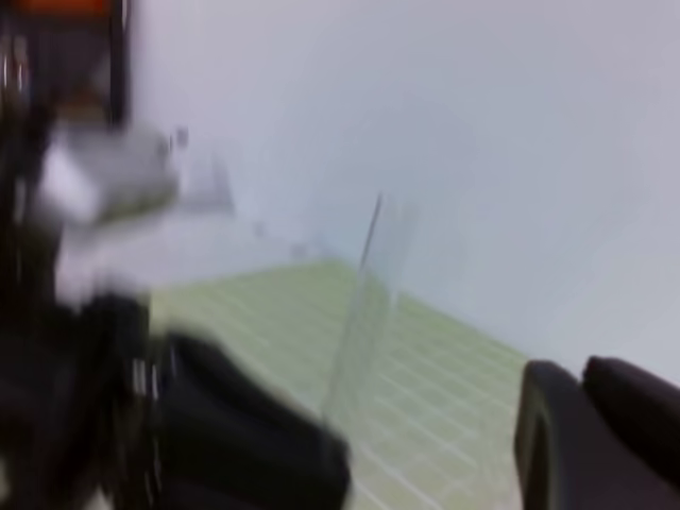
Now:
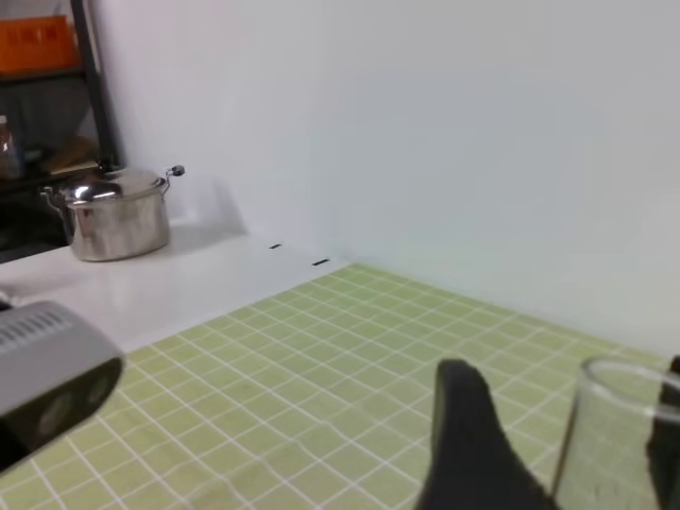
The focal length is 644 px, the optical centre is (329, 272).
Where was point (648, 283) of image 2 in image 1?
[582, 317]
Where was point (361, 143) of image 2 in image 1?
[361, 148]
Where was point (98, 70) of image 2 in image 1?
[125, 28]
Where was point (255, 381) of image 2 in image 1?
[226, 332]
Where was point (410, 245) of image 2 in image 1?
[385, 248]
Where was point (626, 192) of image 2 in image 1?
[579, 235]
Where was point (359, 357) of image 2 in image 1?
[321, 331]
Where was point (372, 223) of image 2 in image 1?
[355, 222]
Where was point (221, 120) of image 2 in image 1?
[235, 100]
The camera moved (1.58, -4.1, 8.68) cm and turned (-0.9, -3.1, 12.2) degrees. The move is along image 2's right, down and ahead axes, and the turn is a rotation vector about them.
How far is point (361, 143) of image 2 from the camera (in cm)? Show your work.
Same point in image 1: (361, 148)
Lens distortion: small
Without the rotation = (361, 148) rotated by (0.9, 3.1, -12.2) degrees = (368, 129)
Shift in y = 129 - 143 = -14 px
Pixels from centre = 129 - 272 = -143 px
Depth = (focal length · move down - pixels from centre · move ahead) / shift = (644 · (-4.1) - (-143) · 8.68) / (-14) = (-2640.4 - (-1241.24)) / (-14) = -1399.16 / (-14) = 99.9 cm
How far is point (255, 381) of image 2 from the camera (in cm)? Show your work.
Same point in image 1: (226, 332)
Lens distortion: small
Without the rotation = (226, 332) rotated by (0.9, 3.1, -12.2) degrees = (275, 338)
Shift in y = 338 - 381 = -43 px
Pixels from centre = 338 - 272 = 66 px
Depth = (focal length · move down - pixels from centre · move ahead) / shift = (644 · (-4.1) - 66 · 8.68) / (-43) = (-2640.4 - 572.88) / (-43) = -3213.28 / (-43) = 74.7 cm
